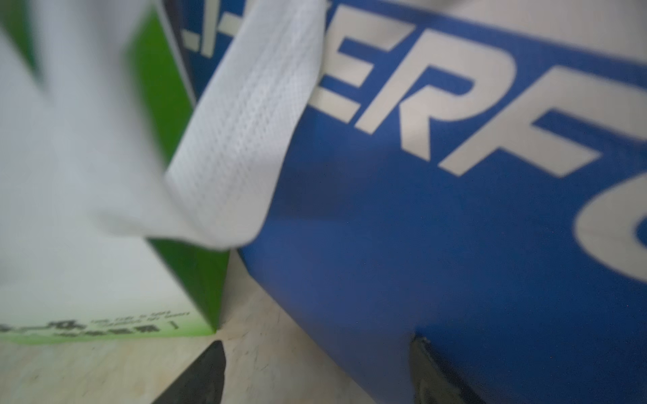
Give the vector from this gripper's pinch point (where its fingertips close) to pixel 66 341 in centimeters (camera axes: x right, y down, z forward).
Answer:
(-17.5, 3.0, 6.0)

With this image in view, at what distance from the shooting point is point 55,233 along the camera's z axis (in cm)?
7.1

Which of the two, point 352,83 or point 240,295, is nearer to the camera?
point 352,83

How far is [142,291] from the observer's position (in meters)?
0.114

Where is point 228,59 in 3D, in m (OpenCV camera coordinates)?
(-0.024, -0.038, 0.059)

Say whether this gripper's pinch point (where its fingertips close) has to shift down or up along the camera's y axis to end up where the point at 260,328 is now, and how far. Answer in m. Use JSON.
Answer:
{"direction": "down", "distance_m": 0.033}

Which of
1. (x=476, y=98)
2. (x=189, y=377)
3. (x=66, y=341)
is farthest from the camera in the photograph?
(x=66, y=341)

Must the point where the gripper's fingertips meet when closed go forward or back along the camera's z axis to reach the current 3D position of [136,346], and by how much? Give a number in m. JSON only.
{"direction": "forward", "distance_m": 0.066}

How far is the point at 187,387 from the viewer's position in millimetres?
68

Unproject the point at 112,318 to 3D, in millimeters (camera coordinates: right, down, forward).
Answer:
(-124, 58, 136)

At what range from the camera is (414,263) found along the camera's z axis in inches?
3.12

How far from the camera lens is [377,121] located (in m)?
0.065

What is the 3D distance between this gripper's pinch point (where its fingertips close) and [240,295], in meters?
0.118

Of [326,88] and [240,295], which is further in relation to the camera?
[240,295]

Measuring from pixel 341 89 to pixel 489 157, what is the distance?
0.042 metres

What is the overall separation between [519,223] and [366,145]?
43 millimetres

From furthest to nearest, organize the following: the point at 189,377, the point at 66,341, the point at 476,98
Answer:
the point at 66,341
the point at 189,377
the point at 476,98

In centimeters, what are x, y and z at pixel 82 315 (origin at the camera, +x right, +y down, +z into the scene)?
(-13.4, 5.3, 12.8)

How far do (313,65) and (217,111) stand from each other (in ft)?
0.096

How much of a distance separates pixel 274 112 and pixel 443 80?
0.045 m

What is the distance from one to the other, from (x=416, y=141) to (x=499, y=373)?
7.7 cm

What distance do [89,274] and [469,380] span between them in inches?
6.20

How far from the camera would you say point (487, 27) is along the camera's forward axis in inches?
1.84

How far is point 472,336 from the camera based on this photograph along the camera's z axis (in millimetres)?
76

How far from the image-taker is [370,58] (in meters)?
0.059

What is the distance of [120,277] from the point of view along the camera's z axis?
0.100 metres
